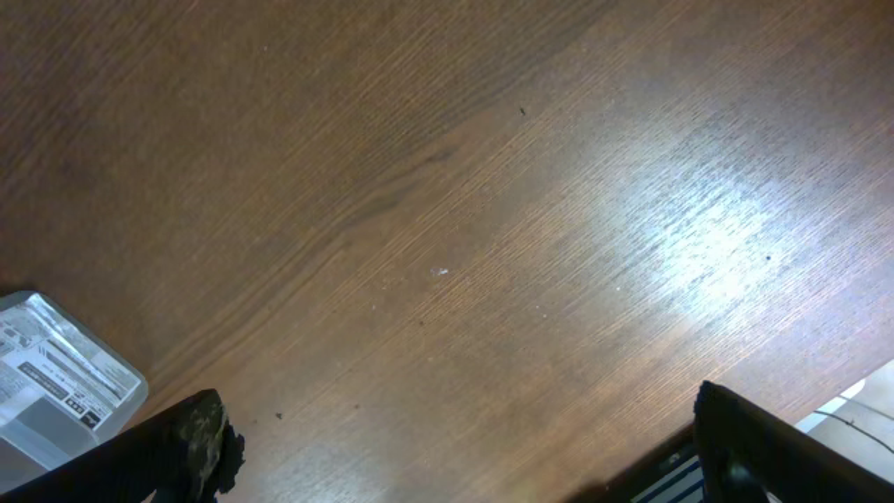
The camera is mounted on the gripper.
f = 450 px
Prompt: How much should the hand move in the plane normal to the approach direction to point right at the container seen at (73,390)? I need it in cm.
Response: 23.1 cm to the left and 12.4 cm down

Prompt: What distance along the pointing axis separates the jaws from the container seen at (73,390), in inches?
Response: 5.7 in

